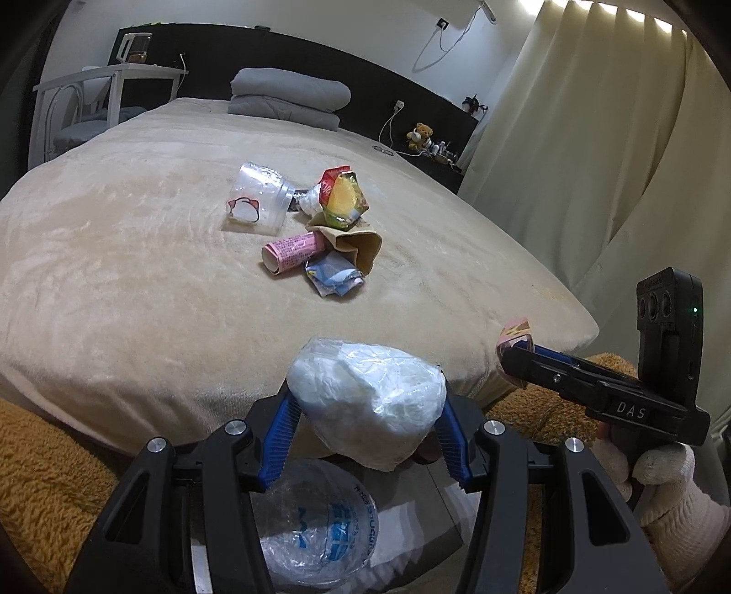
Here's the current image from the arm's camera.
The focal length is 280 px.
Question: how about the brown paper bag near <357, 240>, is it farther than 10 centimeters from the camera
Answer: yes

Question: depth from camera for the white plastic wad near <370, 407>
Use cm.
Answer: It's 8.2 centimeters away.

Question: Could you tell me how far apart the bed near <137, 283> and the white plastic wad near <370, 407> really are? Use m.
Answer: Somewhere around 0.229 meters.

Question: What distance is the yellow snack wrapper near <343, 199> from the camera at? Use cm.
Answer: Looks like 28.4 centimeters.

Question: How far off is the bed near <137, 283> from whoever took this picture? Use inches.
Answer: Estimated at 7.3 inches.

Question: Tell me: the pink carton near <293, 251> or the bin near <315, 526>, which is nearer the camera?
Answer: The pink carton.

